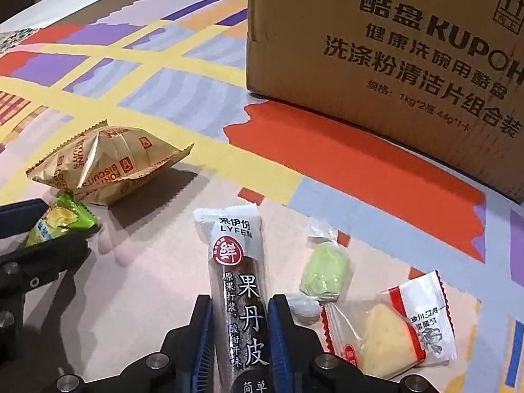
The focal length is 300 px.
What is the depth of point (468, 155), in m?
0.158
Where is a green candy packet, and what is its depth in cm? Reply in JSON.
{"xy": [63, 216], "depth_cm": 14.3}
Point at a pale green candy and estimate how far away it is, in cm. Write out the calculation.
Location: (327, 269)
Endpoints: (307, 262), (345, 280)
Size in the image = sqrt((345 - 307)**2 + (280 - 262)**2) = 42 px
Real size ~ 1.9 cm
Distance from the camera = focal length * real size / size in the image = 300 * 1.9 / 42 = 13.6 cm
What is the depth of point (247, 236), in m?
0.130
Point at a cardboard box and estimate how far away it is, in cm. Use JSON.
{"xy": [387, 20], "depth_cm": 12.1}
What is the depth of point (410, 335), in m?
0.109
